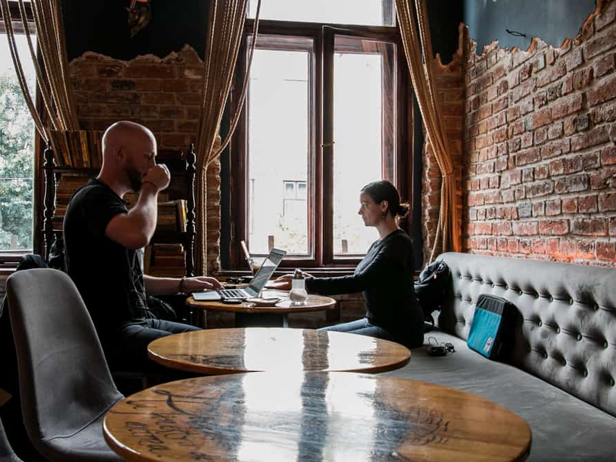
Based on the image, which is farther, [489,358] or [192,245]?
[192,245]

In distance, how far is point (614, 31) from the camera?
2.41m

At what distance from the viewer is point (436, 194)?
13.7 feet

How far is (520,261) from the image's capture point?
269cm

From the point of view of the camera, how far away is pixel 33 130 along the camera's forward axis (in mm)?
3969

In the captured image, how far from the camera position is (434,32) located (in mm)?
4207

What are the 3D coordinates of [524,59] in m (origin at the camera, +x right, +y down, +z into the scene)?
(1.25, -0.99, 3.22)

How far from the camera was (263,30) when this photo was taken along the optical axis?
412 cm

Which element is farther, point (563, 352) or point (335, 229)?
point (335, 229)

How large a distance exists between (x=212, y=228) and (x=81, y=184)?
91 cm

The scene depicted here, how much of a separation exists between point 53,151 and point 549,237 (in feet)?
9.86

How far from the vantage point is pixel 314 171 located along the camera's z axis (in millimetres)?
4179

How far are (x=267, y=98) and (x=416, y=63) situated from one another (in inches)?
43.8

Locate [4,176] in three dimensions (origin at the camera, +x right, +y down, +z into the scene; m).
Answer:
(-2.13, -0.38, 3.95)

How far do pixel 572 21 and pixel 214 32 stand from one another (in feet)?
7.50

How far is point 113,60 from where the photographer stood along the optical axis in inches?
154

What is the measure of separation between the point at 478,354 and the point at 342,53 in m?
2.51

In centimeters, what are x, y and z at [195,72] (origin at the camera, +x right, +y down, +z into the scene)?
(-80, -112, 396)

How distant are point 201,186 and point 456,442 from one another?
316cm

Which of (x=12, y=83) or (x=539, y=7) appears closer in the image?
(x=539, y=7)

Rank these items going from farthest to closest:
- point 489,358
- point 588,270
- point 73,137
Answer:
point 73,137 → point 489,358 → point 588,270

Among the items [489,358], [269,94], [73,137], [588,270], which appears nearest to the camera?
[588,270]

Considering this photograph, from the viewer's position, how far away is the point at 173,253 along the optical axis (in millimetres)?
3640
